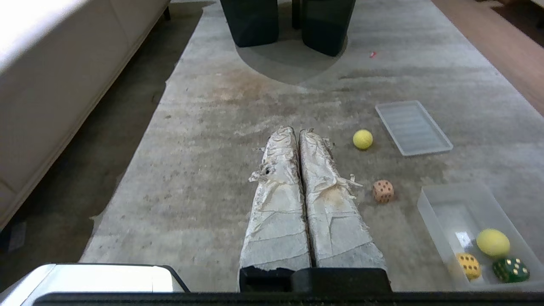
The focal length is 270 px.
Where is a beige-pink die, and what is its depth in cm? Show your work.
Pixel: (383, 191)
Opposite edges: (382, 179), (384, 203)
Size in the image = √((384 - 382)² + (203 - 179)²) = 24 px
Physical size ≈ 7.0 cm
Distance from the camera = focal length · physical size / size in the image = 270 · 7.0 / 24 = 78.8 cm
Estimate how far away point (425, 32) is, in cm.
150.8
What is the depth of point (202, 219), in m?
0.819
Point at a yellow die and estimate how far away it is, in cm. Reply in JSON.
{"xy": [469, 266], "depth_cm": 64.0}
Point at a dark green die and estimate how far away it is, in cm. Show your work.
Pixel: (510, 270)
Opposite edges: (511, 258), (511, 282)
Size in the image = 282 - 258 = 24 px
Physical size ≈ 5.5 cm
Distance from the camera = focal length · physical size / size in the image = 270 · 5.5 / 24 = 61.9 cm
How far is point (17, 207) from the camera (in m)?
0.723
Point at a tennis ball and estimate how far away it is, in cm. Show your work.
Pixel: (362, 139)
Opposite edges: (352, 139), (373, 139)
Size in the image = 373 - 352 = 21 px
Physical size ≈ 6.9 cm
Distance from the camera = focal length · physical size / size in the image = 270 · 6.9 / 21 = 88.7 cm
